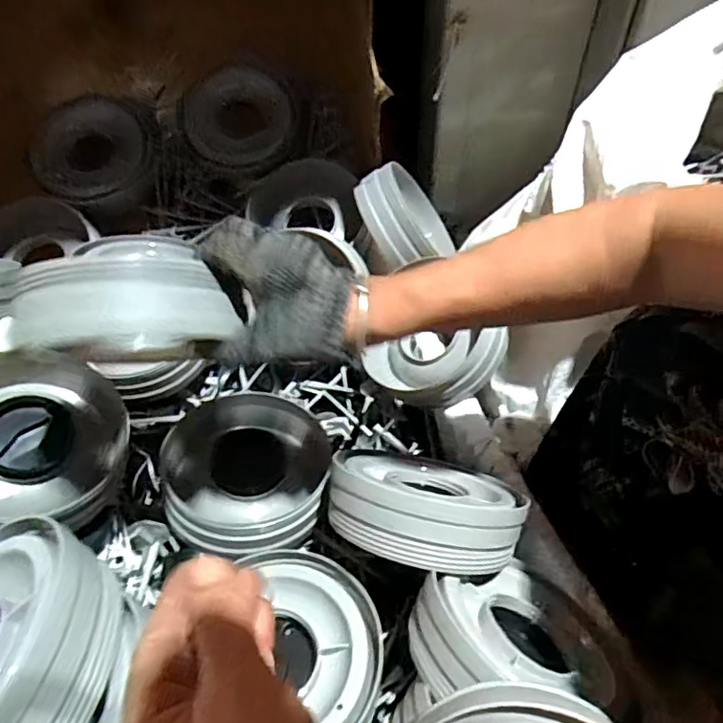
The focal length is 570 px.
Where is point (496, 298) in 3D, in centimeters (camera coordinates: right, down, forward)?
(8.8, -4.1, 37.2)

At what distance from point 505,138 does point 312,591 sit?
87.8cm

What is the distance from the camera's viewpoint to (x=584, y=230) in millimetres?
354

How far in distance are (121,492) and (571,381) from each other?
44.4cm

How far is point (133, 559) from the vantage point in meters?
0.520

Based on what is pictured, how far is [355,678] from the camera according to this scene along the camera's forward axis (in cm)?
39.9

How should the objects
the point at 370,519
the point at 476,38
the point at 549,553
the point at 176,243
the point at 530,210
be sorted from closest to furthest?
the point at 370,519 → the point at 549,553 → the point at 530,210 → the point at 176,243 → the point at 476,38

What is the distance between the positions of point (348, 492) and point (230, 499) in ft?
0.490

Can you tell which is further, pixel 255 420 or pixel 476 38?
pixel 476 38

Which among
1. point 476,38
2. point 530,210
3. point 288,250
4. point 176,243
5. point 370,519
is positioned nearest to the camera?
point 288,250

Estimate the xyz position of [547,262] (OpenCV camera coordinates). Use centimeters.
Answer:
(11.7, -6.2, 35.9)

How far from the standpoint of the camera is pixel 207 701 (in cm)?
18.3

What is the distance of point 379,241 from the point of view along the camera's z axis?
674 mm

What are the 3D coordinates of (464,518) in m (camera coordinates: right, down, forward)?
(0.072, 0.110, 0.400)

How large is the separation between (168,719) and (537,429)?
17.82 inches

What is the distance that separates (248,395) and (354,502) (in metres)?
0.209

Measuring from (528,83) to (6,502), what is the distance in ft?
3.162

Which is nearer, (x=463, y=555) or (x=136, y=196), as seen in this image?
(x=463, y=555)

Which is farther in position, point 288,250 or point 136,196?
point 136,196

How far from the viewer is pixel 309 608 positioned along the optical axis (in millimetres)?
444

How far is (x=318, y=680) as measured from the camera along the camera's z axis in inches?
16.20

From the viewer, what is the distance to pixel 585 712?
291 mm

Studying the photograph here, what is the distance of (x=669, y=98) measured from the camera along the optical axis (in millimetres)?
567
